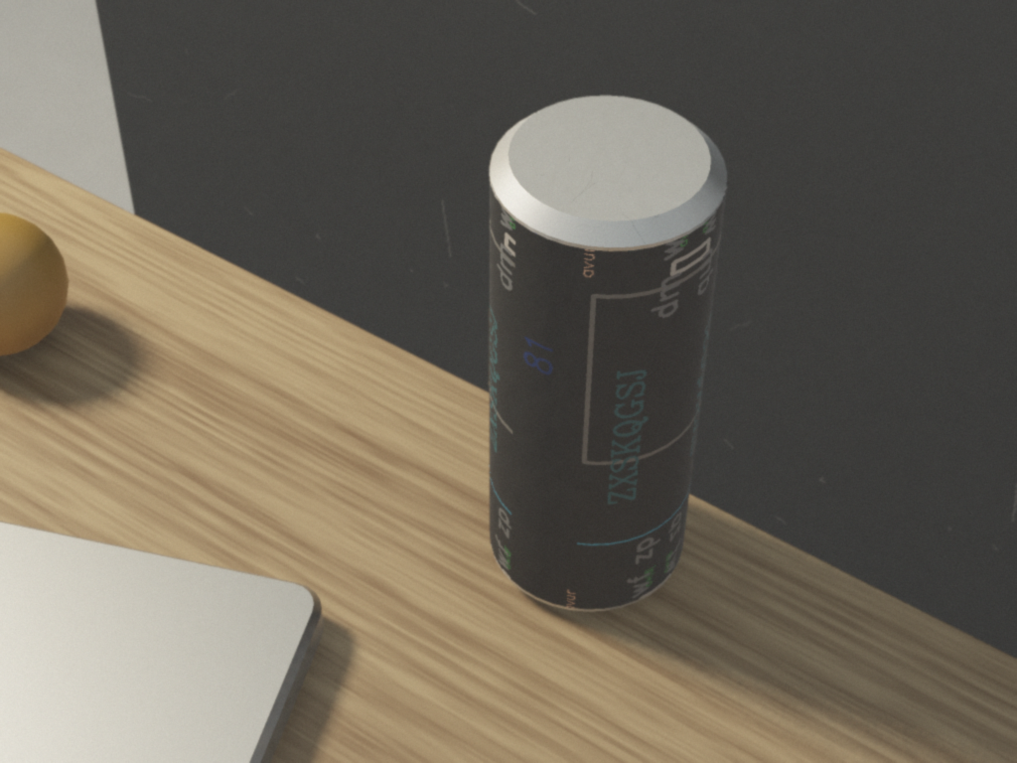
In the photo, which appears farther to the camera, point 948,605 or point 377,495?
point 948,605

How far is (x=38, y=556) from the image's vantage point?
0.466 m

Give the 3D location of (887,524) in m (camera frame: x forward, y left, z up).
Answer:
(0.963, -0.207, -0.078)

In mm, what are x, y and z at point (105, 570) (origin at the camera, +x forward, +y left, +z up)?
(463, 106, -50)

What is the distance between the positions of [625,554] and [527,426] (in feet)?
0.162

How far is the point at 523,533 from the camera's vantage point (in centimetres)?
45.2

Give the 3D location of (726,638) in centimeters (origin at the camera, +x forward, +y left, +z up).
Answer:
(46.4, -5.7, -6.8)

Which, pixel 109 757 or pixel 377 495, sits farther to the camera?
pixel 377 495

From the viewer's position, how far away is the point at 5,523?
475mm

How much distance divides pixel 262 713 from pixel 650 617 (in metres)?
0.106

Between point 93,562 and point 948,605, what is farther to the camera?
point 948,605

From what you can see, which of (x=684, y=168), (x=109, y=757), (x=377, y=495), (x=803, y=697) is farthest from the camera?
(x=377, y=495)

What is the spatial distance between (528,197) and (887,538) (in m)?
0.636

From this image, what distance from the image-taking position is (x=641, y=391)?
408 mm

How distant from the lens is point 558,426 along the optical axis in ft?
1.369

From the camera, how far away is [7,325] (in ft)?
1.682

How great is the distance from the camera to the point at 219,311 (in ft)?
1.809

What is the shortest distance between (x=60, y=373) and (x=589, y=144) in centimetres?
21.2

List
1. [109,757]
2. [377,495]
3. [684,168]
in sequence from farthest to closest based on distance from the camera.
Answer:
[377,495], [109,757], [684,168]

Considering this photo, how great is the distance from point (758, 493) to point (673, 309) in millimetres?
632

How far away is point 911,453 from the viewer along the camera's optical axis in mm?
920

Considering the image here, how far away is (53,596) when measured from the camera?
457 millimetres

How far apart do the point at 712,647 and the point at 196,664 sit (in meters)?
0.133
